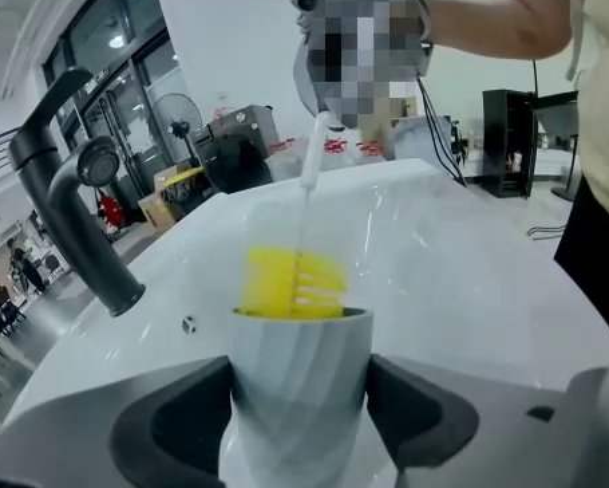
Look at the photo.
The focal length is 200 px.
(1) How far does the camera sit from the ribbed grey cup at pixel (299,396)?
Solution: 0.06 metres.
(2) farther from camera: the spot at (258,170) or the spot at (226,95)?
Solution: The spot at (226,95).
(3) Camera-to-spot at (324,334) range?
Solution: 0.06 metres.
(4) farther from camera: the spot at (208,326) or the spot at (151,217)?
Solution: The spot at (151,217).
